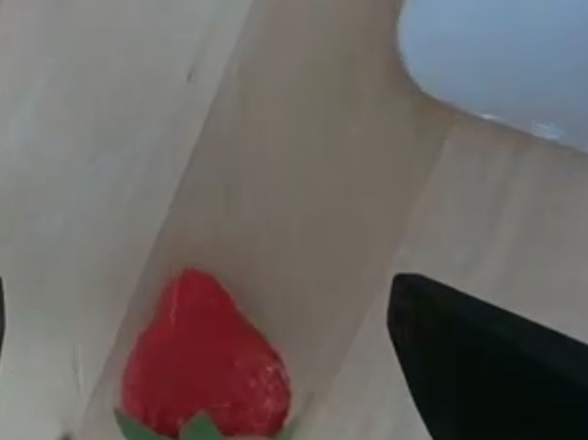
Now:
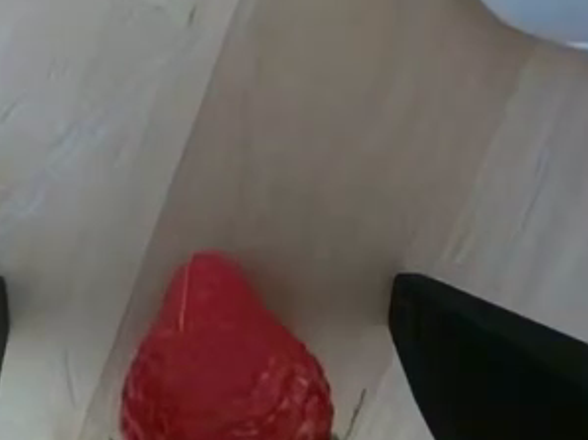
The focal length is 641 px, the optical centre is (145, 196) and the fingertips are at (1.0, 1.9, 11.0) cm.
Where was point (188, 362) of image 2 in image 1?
[177, 345]
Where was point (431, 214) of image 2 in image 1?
[372, 242]
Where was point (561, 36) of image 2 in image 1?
[475, 109]
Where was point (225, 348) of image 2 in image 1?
[206, 335]
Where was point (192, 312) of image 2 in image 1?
[181, 315]
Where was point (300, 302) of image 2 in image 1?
[268, 310]
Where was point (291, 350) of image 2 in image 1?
[259, 346]
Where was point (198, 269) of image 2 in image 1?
[186, 282]
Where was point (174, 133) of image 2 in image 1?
[173, 167]
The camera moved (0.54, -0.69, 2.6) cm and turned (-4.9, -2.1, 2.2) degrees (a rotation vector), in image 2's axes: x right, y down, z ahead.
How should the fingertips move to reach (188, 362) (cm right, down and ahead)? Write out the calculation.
Same point in image 1: (177, 345)
Lens distortion: small
Without the rotation = (177, 345) rotated by (4.9, 2.1, -2.2) degrees = (205, 287)
Disparity in y = 287 - 362 = -75 px
Pixels from centre = 287 - 196 = 91 px
Depth = (focal length * move down - pixels from centre * move ahead) / disparity = (641 * (-0.69) - 91 * 2.6) / (-75) = (-442.29 - 236.6) / (-75) = -678.89 / (-75) = 9.1 cm
Right of the camera = (x - centre x) * depth / focal length = (188 - 145) * 9.1 / 641 = 0.6 cm
Down from the camera = (y - centre y) * depth / focal length = (362 - 196) * 9.1 / 641 = 2.4 cm
From the fingertips = (right, down, depth) - fingertips = (0.6, 2.4, 9.1) - (1.0, 1.9, 11.0) = (-0.4, 0.5, -1.9) cm
Between the fingers? yes
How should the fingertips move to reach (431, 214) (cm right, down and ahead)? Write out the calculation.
Same point in image 1: (372, 242)
Lens distortion: small
Without the rotation = (372, 242) rotated by (4.9, 2.1, -2.2) degrees = (399, 178)
Disparity in y = 178 - 214 = -36 px
Pixels from centre = 178 - 196 = -18 px
Depth = (focal length * move down - pixels from centre * move ahead) / disparity = (641 * (-0.69) - (-18) * 2.6) / (-36) = (-442.29 - (-46.8)) / (-36) = -395.49 / (-36) = 11.0 cm
Right of the camera = (x - centre x) * depth / focal length = (431 - 145) * 11.0 / 641 = 4.9 cm
Down from the camera = (y - centre y) * depth / focal length = (214 - 196) * 11.0 / 641 = 0.3 cm
From the fingertips = (right, down, depth) - fingertips = (4.9, 0.3, 11.0) - (1.0, 1.9, 11.0) = (3.9, -1.6, 0.0) cm
Between the fingers? maybe
